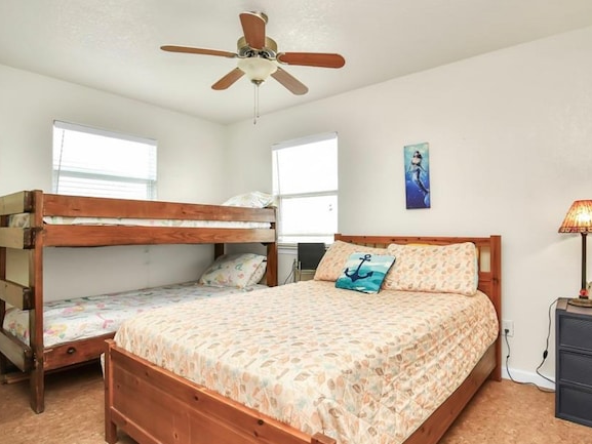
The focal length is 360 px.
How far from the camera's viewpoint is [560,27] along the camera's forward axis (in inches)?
90.9

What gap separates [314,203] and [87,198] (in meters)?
2.06

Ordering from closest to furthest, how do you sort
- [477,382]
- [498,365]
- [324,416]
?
[324,416] < [477,382] < [498,365]

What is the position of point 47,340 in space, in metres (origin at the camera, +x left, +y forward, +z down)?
(1.59, 2.33, 0.77)

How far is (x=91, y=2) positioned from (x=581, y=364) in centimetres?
346

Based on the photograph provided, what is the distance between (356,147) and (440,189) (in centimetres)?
90

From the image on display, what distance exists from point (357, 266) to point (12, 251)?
2.55m

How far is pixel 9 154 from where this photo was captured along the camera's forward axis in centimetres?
292

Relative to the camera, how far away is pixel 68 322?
96.5 inches

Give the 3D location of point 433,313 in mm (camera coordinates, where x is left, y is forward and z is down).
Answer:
(-735, 1899, 487)

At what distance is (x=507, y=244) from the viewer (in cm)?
260

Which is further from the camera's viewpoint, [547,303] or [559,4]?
[547,303]

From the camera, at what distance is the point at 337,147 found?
3533 millimetres

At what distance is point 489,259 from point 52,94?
383 cm

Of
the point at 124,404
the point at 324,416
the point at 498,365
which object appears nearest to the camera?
the point at 324,416

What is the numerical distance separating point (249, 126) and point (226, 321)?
3032mm

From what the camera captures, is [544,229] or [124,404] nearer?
[124,404]

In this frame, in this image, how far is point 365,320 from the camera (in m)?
1.75

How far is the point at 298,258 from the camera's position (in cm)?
354

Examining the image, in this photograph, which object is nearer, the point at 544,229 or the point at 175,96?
the point at 544,229

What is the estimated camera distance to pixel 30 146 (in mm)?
3019

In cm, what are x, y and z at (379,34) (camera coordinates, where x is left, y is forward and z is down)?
(-56, 238, -125)

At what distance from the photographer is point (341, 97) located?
351cm
